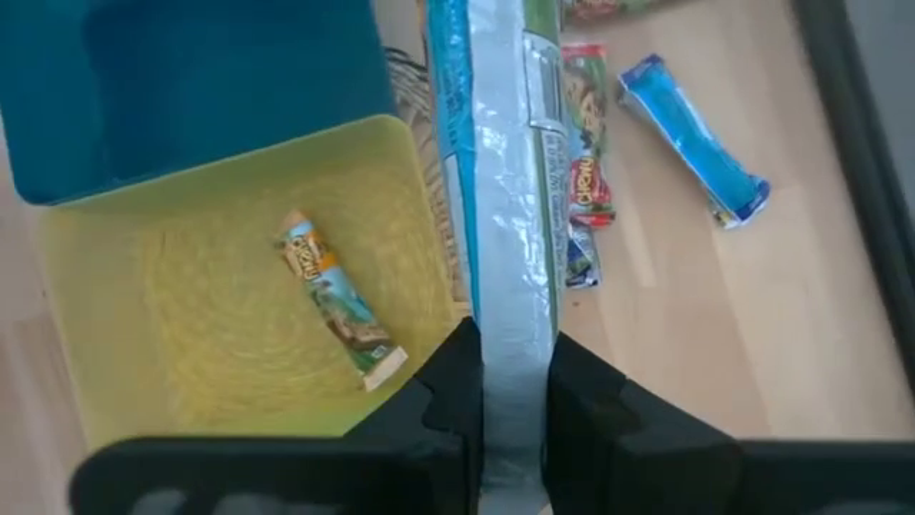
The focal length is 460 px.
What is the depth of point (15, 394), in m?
0.386
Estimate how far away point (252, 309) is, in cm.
35.7
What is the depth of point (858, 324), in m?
0.333
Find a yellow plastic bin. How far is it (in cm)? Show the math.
Pixel: (208, 355)
Edge pixels: (67, 353), (440, 253)
Size in pixels = sqrt((440 - 67)^2 + (353 - 253)^2) = 386 px
Real size: about 30.9 cm
Depth = focal length * real size / size in pixels = 460 * 30.9 / 386 = 36.8 cm
